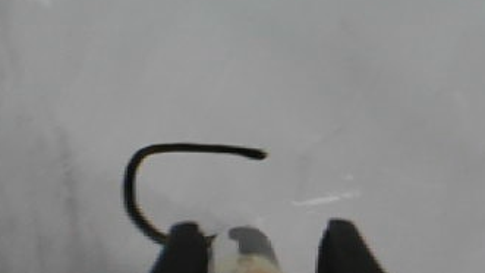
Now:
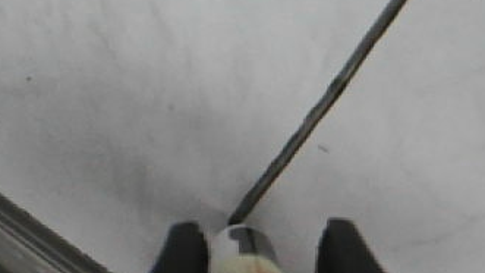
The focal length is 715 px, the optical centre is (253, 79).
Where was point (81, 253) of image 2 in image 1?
out of view
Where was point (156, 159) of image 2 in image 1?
out of view
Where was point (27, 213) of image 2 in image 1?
out of view
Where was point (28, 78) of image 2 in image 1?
out of view
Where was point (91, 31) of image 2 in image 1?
out of view
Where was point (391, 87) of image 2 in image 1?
out of view
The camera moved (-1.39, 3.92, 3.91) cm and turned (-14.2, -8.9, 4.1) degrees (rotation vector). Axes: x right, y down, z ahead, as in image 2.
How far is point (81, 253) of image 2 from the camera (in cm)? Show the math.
Same point in image 1: out of view, so can't triangulate
Depth ≈ 21.0 cm
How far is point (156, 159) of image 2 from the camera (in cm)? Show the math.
Same point in image 1: out of view, so can't triangulate
Depth ≈ 19.6 cm
